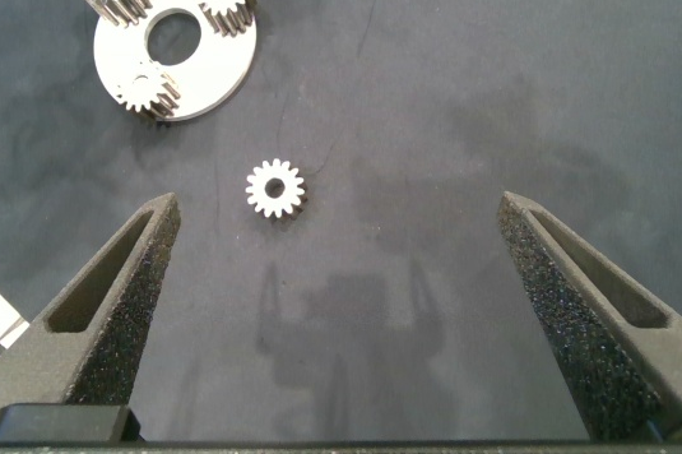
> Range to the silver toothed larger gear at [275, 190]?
around 11.8 in
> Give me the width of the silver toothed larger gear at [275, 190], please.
around 1.6 in
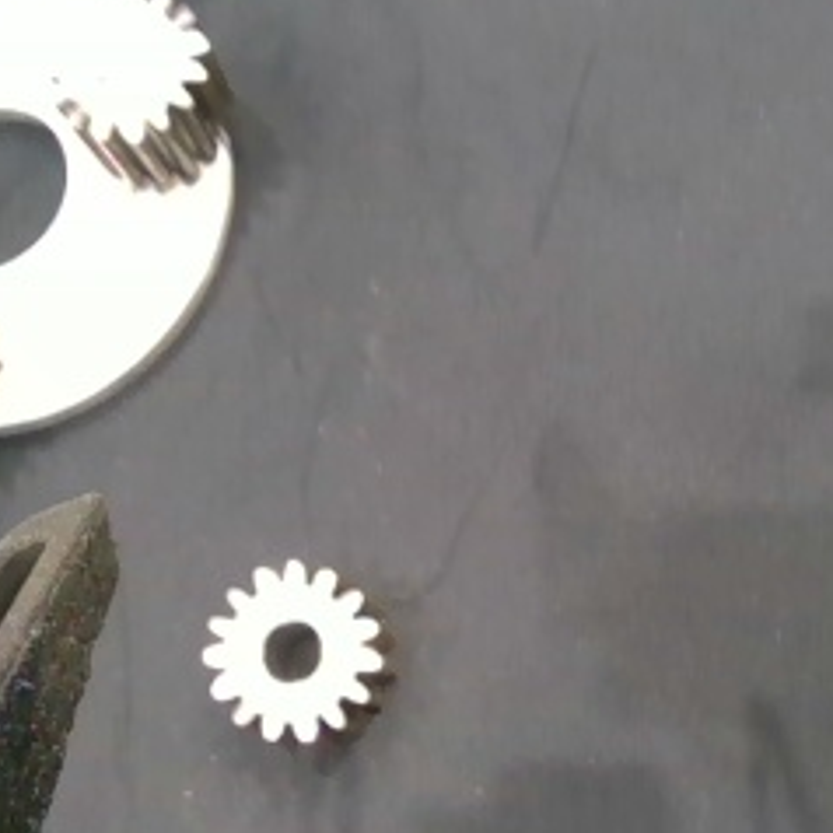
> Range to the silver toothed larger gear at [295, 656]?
around 10.8 in
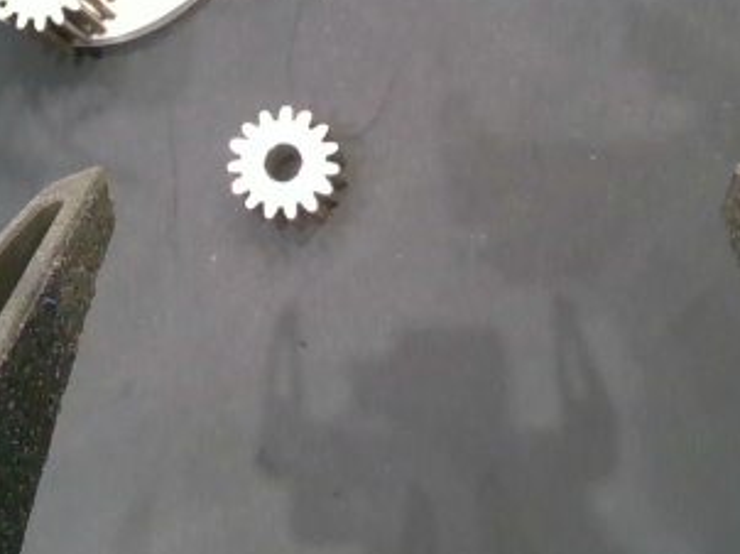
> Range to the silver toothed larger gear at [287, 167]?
around 11.9 in
